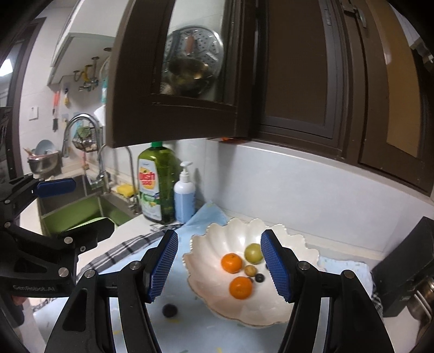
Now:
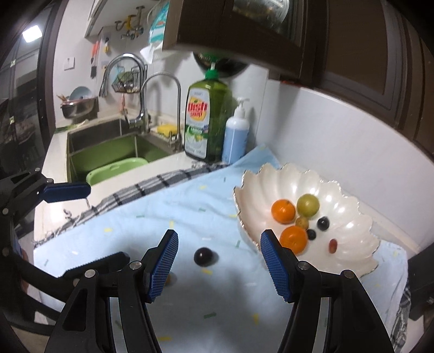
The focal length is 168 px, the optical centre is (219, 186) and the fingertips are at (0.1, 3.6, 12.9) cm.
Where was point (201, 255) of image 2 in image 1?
[167, 310]
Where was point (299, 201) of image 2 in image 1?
[245, 251]
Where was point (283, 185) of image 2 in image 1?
[230, 238]
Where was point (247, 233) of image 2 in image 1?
[199, 291]
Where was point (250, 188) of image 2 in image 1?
[199, 249]
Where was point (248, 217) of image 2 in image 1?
[200, 274]
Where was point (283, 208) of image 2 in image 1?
[230, 262]
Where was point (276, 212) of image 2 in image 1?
[225, 266]
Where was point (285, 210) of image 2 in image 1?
[231, 263]
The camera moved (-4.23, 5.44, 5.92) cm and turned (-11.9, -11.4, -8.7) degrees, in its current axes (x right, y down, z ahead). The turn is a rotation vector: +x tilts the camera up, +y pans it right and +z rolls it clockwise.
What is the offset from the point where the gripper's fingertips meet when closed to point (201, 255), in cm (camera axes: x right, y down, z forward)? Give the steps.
In image 1: (167, 310)
Lens distortion: too large to triangulate
Depth by eye ≈ 20.7 cm
Right of the camera ≈ -2.3 cm
Down from the camera ≈ 9.0 cm
From the fingertips = (right, down, depth) - fingertips = (-2.3, 9.0, 20.7) - (0.1, 3.6, 12.9) = (-2.4, 5.4, 7.8) cm
Would closing now pinch that exact spot? no
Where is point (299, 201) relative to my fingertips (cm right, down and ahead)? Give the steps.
In image 1: (245, 251)
Lens distortion: too large to triangulate
Depth by eye ≈ 30.0 cm
Right of the camera ≈ 15.5 cm
Down from the camera ≈ 2.8 cm
From the fingertips = (right, down, depth) - fingertips = (15.5, 2.8, 30.0) - (0.1, 3.6, 12.9) = (15.4, -0.8, 17.1) cm
Would closing now pinch that exact spot? no
